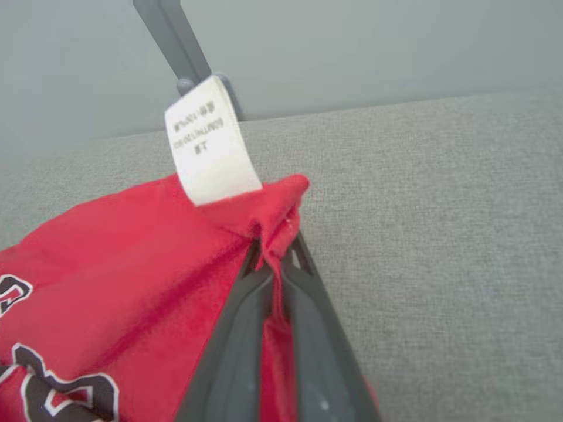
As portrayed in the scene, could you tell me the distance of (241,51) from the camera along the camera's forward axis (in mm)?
480

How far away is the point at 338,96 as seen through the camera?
54.2 centimetres

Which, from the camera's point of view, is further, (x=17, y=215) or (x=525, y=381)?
(x=17, y=215)

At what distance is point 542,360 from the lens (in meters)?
0.141

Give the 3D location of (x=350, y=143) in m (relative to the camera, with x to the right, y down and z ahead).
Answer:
(0.055, -0.054, 0.237)

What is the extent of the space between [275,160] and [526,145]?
17.9 centimetres

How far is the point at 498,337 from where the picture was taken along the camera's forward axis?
14.9 centimetres

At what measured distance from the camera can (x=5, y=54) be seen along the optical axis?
19.97 inches

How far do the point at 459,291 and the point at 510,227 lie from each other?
5.3 cm

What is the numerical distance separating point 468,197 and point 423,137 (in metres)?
0.061

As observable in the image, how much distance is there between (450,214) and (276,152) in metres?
0.135

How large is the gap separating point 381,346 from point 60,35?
0.659m

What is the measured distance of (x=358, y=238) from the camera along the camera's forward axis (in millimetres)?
187

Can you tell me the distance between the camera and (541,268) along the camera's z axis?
16.2 cm

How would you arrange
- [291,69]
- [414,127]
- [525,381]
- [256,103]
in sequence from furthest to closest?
[256,103], [291,69], [414,127], [525,381]

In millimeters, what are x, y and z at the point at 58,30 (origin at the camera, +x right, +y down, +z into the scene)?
(-382, -311, 461)

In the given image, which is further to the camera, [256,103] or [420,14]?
[256,103]

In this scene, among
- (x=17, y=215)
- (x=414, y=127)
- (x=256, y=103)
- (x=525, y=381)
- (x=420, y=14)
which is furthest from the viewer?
(x=256, y=103)

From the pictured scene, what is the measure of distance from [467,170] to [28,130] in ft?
3.097

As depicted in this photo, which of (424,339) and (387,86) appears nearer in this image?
(424,339)

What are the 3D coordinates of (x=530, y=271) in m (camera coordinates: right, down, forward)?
(0.136, 0.033, 0.162)

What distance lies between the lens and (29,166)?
312 mm

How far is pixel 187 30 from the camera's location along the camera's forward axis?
455mm
